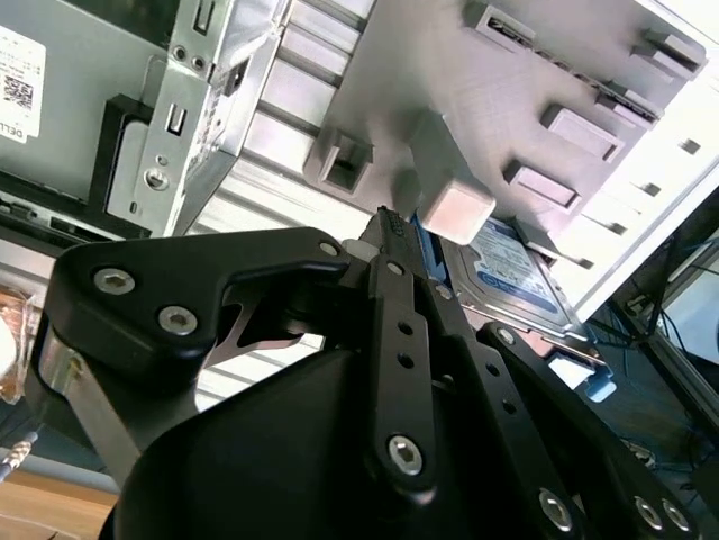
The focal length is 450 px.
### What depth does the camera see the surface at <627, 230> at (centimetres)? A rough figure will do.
38

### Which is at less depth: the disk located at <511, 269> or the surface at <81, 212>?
surface at <81, 212>

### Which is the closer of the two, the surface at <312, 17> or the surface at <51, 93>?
surface at <51, 93>

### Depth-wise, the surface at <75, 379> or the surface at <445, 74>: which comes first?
surface at <75, 379>

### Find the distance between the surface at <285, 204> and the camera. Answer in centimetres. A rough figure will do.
37

